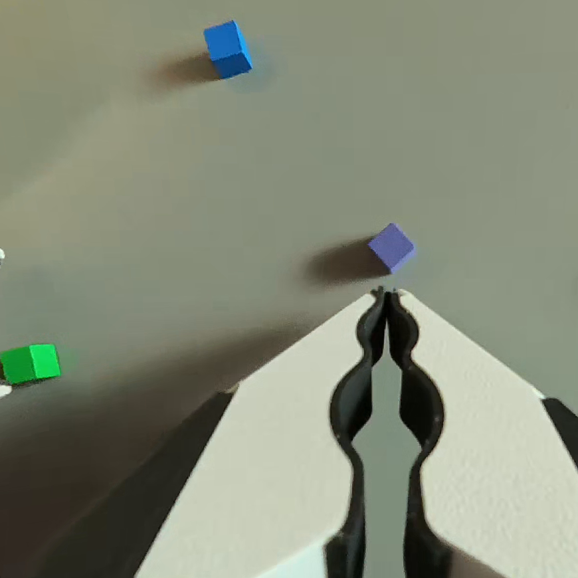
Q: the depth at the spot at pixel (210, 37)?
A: 0.175m.
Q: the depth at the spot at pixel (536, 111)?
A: 0.157m.
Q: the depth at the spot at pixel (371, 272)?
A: 0.164m.
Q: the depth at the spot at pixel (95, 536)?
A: 0.074m.
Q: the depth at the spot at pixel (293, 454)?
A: 0.082m.
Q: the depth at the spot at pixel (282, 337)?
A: 0.168m.
